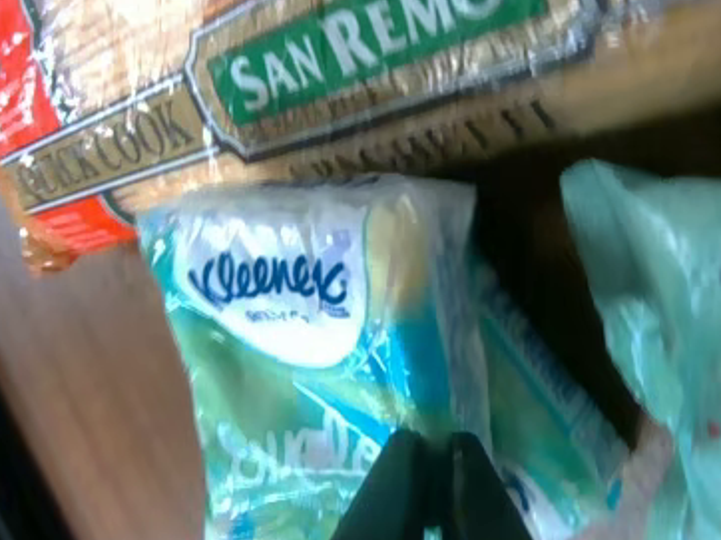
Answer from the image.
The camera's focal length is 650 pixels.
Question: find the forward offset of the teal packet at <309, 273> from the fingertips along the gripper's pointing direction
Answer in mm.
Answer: 12 millimeters

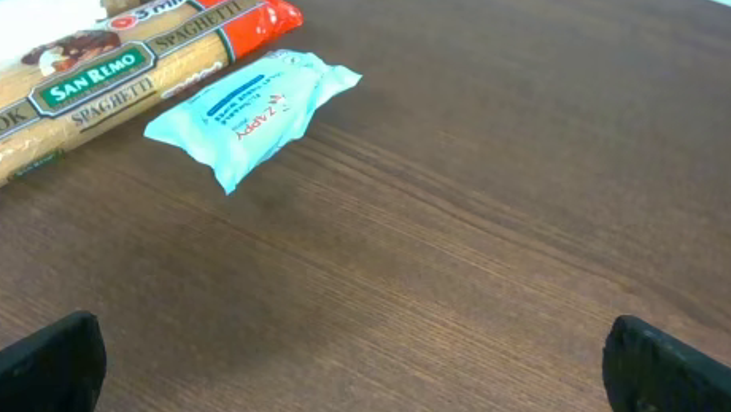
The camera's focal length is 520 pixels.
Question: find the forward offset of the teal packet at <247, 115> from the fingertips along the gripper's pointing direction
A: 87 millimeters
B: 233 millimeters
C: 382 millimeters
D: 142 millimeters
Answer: B

